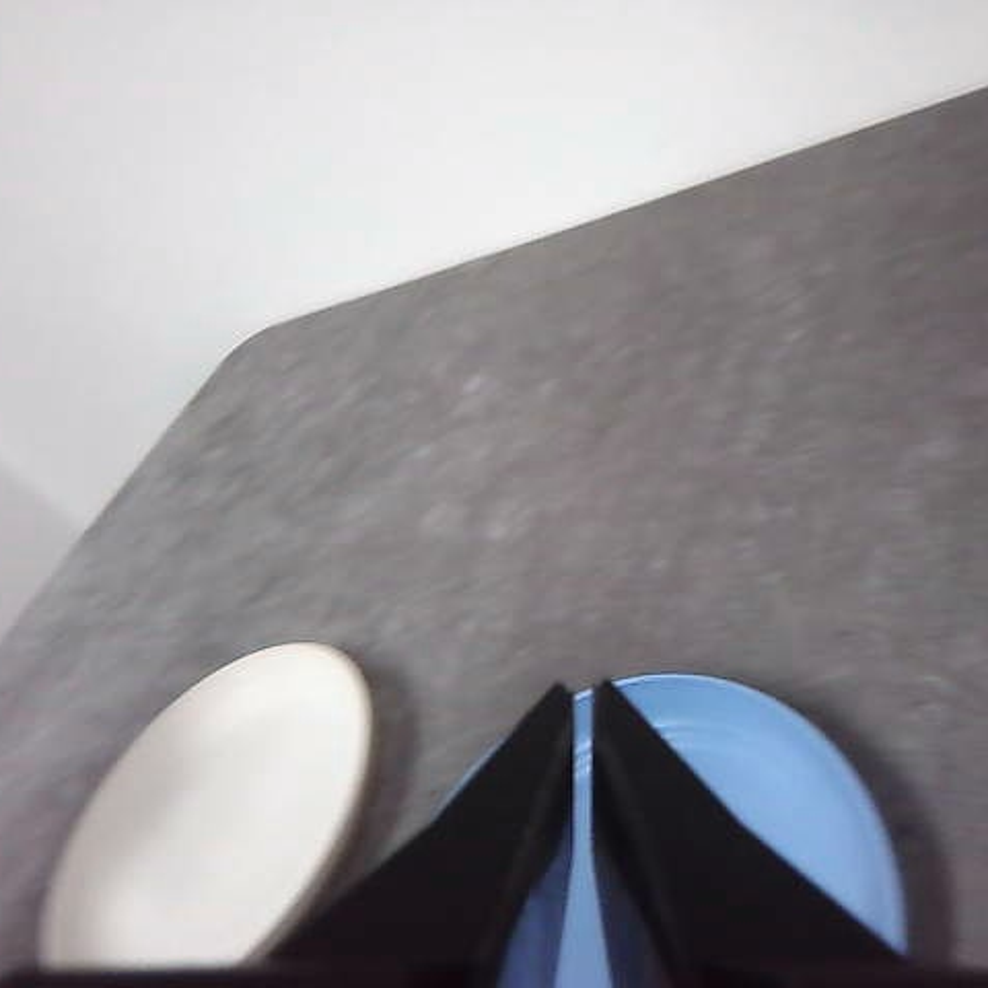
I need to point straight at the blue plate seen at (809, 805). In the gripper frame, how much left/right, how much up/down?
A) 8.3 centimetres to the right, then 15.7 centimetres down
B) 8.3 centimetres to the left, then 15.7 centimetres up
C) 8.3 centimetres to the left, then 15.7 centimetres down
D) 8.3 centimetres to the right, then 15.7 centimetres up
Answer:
A
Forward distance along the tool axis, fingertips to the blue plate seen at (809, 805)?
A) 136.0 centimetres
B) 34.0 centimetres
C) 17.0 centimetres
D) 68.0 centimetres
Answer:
C
